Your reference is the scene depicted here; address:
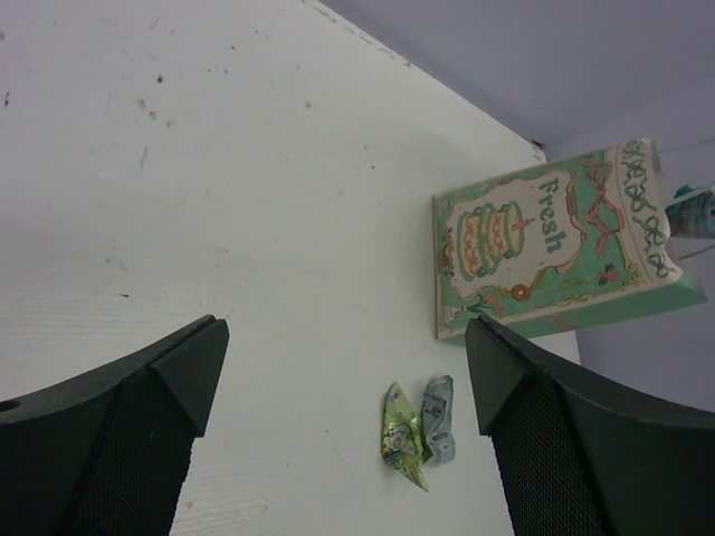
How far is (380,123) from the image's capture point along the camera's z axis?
56.4cm

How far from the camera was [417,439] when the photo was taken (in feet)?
1.435

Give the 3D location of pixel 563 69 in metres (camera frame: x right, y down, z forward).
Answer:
(0.337, -0.342, 0.731)

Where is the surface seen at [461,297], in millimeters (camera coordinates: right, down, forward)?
(116, 31, 522)

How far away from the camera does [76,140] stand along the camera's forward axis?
0.310 metres

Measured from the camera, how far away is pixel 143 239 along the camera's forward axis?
1.074 ft

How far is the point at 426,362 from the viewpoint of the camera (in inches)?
20.44

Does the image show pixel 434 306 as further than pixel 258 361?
Yes

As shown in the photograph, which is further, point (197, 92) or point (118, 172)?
point (197, 92)

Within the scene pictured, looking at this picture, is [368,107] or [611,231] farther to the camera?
[368,107]

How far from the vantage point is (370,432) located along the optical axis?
0.436m

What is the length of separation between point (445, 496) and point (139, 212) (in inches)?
16.93

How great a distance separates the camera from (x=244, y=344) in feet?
1.197

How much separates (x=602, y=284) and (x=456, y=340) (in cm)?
18.4

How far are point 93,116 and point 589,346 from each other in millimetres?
905

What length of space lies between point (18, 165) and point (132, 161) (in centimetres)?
7.2

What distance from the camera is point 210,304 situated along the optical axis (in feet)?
1.157

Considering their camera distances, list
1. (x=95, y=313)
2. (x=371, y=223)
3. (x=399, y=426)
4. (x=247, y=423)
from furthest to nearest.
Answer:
(x=371, y=223), (x=399, y=426), (x=247, y=423), (x=95, y=313)

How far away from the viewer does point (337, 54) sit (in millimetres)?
536

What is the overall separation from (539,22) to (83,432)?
74.1 cm

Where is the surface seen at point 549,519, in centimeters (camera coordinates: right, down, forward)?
(3.8, 5.1, 8.9)

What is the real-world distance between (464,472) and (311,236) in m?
0.338

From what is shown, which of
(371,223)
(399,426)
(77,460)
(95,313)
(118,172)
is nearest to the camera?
(77,460)
